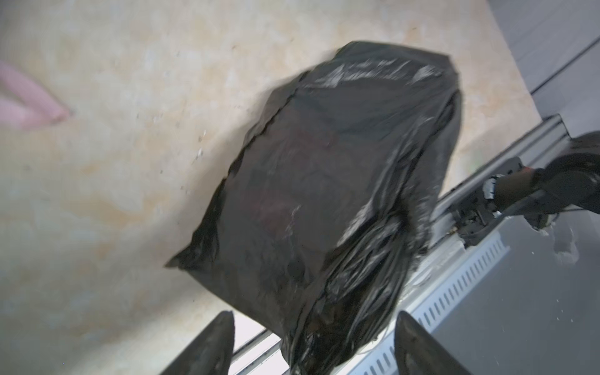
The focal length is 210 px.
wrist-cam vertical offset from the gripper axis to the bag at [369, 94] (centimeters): up: 7.8
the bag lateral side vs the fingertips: right
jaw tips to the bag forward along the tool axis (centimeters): 17.0
